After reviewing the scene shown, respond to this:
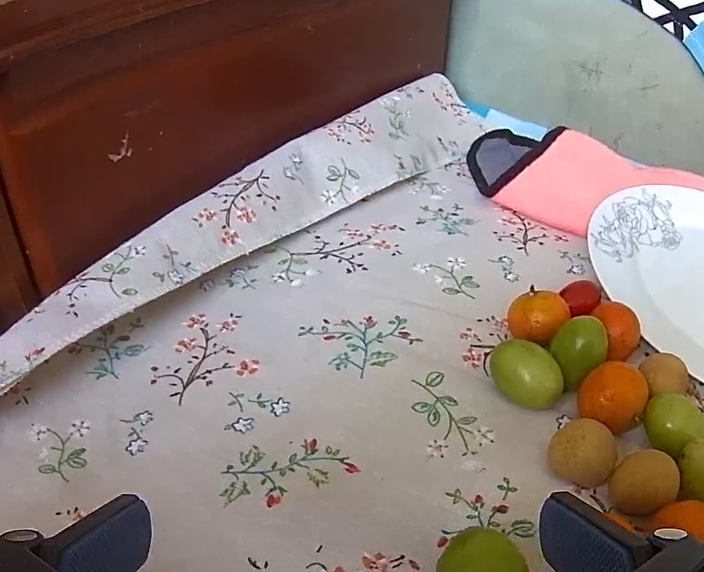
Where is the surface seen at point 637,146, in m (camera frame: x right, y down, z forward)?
(0.264, -0.136, 0.505)

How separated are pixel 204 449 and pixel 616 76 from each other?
47.0 cm

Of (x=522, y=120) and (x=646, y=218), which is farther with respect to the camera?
(x=522, y=120)

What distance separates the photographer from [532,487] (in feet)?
0.748

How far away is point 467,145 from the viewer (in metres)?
0.493

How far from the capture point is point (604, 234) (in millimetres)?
346

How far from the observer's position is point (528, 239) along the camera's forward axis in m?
0.371

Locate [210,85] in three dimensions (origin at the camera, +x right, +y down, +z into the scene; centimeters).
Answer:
(-7.9, -11.5, 32.1)

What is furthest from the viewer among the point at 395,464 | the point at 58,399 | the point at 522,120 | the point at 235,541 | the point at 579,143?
the point at 522,120

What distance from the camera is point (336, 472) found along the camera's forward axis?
23.2 centimetres

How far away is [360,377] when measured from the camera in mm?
273

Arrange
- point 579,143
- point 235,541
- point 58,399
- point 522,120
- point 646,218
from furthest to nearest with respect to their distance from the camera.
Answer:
point 522,120
point 579,143
point 646,218
point 58,399
point 235,541

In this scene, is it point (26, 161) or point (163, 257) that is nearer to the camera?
point (26, 161)

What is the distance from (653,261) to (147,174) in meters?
0.305

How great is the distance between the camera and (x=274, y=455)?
238mm

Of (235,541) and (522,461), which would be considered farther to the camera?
(522,461)

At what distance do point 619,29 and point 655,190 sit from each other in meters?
0.177

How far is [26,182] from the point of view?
0.821ft

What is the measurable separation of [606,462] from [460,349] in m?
0.094

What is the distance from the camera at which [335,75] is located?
0.415 m

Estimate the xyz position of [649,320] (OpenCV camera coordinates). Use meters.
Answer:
(0.160, 0.015, 0.294)

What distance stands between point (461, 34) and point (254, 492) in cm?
49.3

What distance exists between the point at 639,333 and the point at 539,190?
0.145 meters
